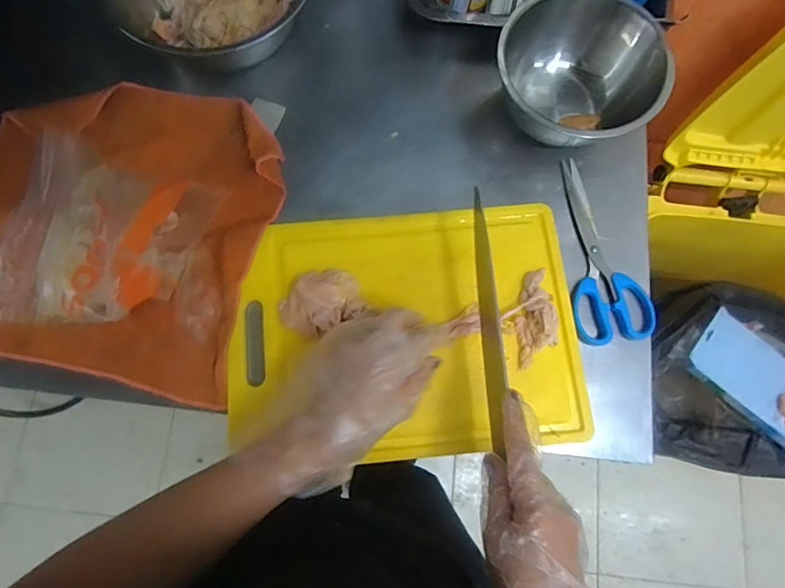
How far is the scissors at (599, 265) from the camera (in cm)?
46.8
